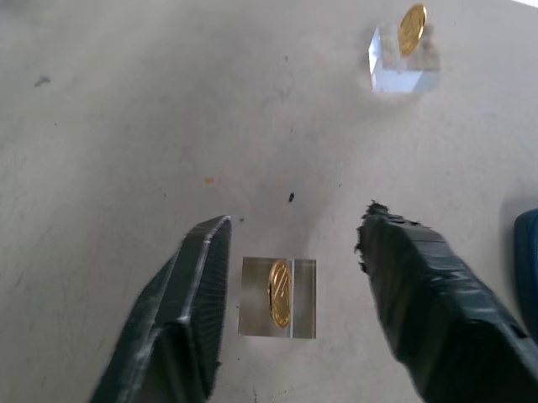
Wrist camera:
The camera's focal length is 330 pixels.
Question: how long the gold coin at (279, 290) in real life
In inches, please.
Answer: 0.9 in

